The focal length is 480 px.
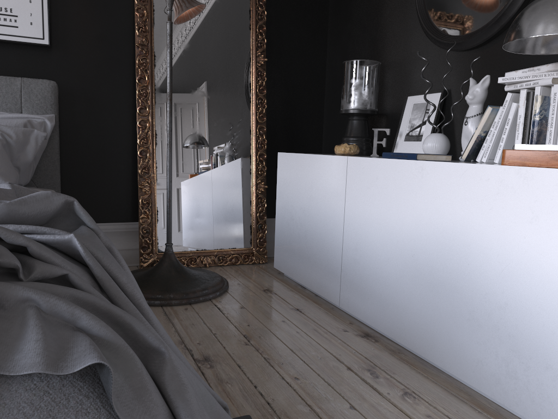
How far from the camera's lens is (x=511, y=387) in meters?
1.68

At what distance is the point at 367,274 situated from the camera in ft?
8.06

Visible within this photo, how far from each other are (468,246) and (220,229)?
220cm

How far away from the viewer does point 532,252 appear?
5.22 ft

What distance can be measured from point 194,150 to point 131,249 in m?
0.87

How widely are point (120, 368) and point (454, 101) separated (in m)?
2.40

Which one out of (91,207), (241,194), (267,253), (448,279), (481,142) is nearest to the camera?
(448,279)

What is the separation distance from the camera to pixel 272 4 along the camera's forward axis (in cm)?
380

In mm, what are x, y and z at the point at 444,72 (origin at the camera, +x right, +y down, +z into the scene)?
(970, -858, 2824)

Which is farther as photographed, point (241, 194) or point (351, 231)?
point (241, 194)

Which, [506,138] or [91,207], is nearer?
[506,138]

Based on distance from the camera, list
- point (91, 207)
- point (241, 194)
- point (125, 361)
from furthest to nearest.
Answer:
point (241, 194) → point (91, 207) → point (125, 361)

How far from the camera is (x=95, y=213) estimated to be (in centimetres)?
350

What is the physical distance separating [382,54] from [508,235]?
2.07m

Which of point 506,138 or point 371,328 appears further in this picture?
point 371,328

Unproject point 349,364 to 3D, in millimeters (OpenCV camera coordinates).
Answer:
(306, 628, 2096)

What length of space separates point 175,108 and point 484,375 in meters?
2.67

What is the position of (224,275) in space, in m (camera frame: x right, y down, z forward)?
(-0.39, 0.40, 3.46)

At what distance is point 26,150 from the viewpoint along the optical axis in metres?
2.81

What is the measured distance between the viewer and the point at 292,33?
3.91 metres

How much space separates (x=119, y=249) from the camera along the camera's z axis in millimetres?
3573

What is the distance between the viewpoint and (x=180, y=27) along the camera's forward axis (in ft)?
11.4

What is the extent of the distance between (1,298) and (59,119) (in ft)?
8.80
